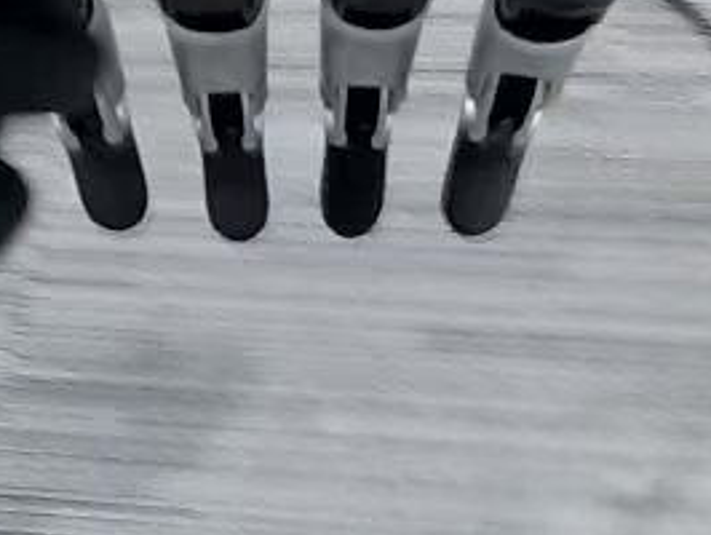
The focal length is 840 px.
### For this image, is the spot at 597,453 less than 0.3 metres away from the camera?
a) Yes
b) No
b

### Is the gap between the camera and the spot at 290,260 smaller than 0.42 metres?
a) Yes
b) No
b

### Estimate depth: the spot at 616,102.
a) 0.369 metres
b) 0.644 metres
b

